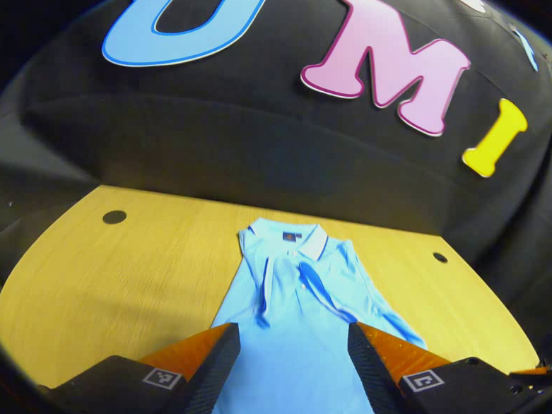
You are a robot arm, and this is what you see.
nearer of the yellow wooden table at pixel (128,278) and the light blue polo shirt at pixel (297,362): the light blue polo shirt
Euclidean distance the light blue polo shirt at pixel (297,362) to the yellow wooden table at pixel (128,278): 263 millimetres
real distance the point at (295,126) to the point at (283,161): 86 millimetres
